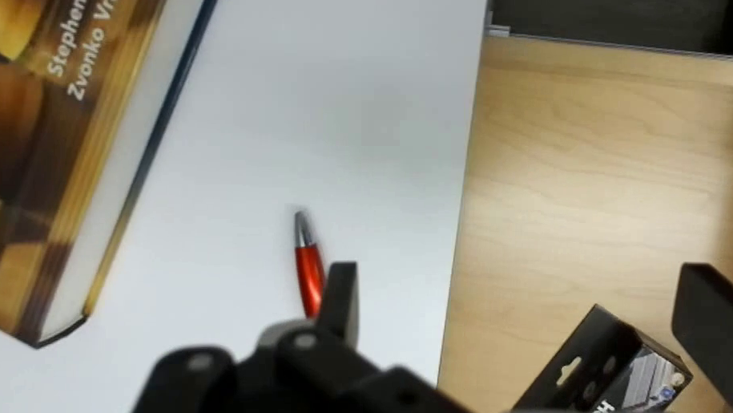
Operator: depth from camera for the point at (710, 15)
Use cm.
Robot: Roughly 98.6 centimeters.
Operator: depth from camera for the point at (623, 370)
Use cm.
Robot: Roughly 39.0 centimeters.
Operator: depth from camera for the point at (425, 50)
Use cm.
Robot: Roughly 25.4 centimeters.
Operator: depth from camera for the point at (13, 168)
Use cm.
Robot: Roughly 25.4 centimeters.
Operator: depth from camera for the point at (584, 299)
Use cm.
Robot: Roughly 41.6 centimeters.
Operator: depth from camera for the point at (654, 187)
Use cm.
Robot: Roughly 39.2 centimeters.
